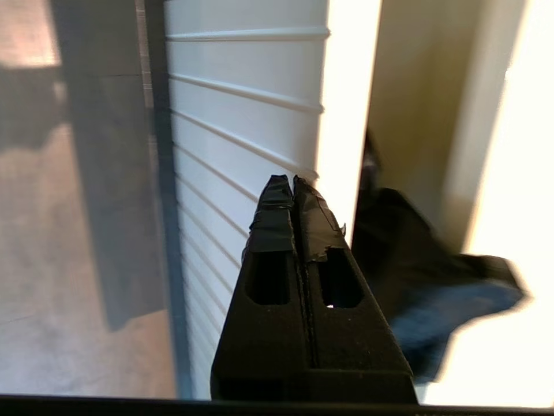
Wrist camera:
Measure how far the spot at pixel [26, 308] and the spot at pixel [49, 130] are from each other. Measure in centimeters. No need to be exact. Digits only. 25
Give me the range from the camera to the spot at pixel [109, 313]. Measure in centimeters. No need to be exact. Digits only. 56
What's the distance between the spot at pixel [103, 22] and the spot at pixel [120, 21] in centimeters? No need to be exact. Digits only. 2
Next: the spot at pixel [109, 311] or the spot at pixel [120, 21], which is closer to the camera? spot at pixel [120, 21]
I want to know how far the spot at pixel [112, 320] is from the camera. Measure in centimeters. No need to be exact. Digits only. 57
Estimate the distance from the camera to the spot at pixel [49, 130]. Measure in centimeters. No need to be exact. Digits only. 43
